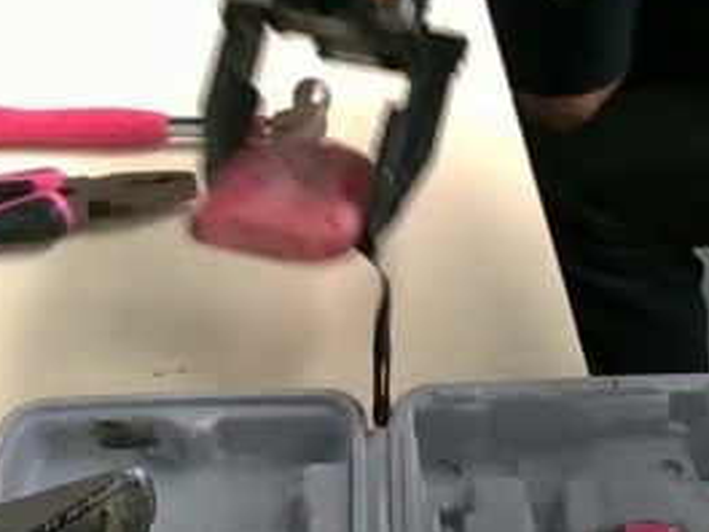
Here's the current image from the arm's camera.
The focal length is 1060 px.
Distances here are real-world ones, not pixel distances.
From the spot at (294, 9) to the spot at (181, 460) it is 144 millimeters.
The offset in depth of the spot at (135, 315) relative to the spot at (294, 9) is 66 millimeters.
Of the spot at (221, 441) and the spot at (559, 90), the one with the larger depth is the spot at (559, 90).
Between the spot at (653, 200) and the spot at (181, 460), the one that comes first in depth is the spot at (181, 460).
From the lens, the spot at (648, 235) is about 949 millimeters away.
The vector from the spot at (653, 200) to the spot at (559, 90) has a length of 132 millimeters.
